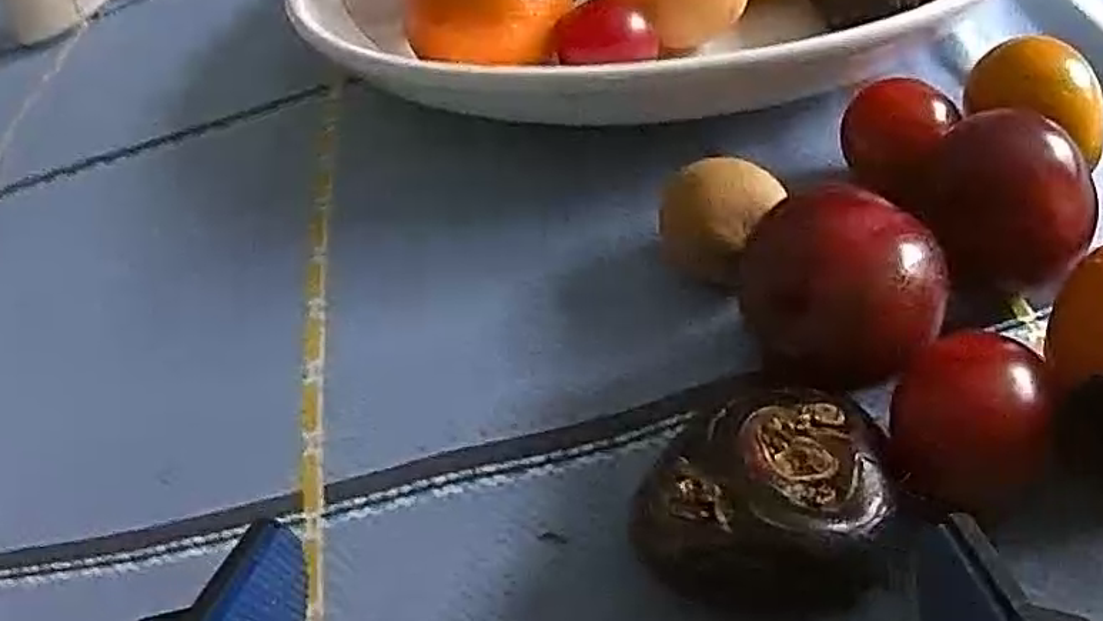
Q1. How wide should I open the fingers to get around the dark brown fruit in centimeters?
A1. 4.1

